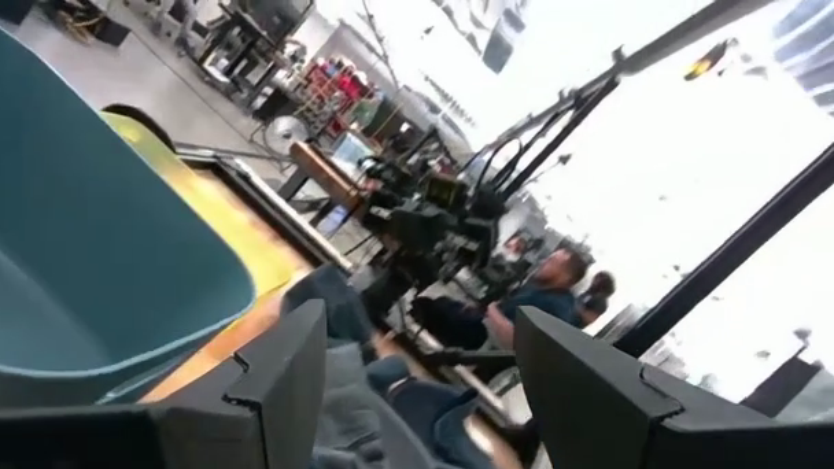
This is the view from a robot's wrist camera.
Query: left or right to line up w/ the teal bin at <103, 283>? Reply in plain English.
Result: With respect to the fingers, the teal bin at <103, 283> is located on the left.
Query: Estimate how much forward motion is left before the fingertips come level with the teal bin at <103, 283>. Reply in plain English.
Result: To be level with the teal bin at <103, 283>, the gripper must still advance 0.204 meters.
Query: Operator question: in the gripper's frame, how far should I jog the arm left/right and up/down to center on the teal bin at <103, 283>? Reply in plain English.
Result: The in-plane displacement from the gripper axis to the teal bin at <103, 283> amounts to 0.231 meters left and 0.079 meters down.
